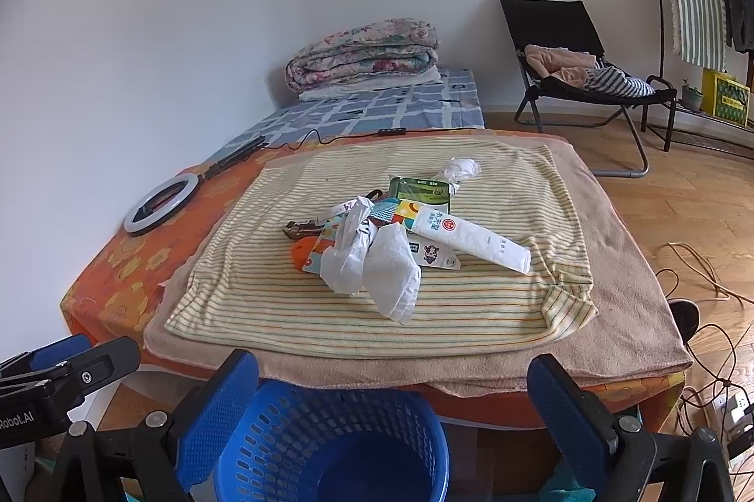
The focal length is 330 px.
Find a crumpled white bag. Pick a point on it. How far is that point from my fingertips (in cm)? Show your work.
Where the fingertips would meet: pixel (393, 347), depth ≈ 12.9 cm
Crumpled white bag: pixel (371, 271), depth ≈ 30.6 cm
Forward = object depth - fingertip depth = 30.6 - 12.9 = 17.7 cm
Right of the fingertips ≈ -1.8 cm
Down from the fingertips ≈ -2.4 cm
Straight-line distance = sqrt(forward^2 + right^2 + down^2) = sqrt(17.7^2 + (-1.8)^2 + (-2.4)^2) = 18.0 cm
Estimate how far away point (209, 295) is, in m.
0.377
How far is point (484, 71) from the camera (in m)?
1.592
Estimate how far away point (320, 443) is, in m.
0.432
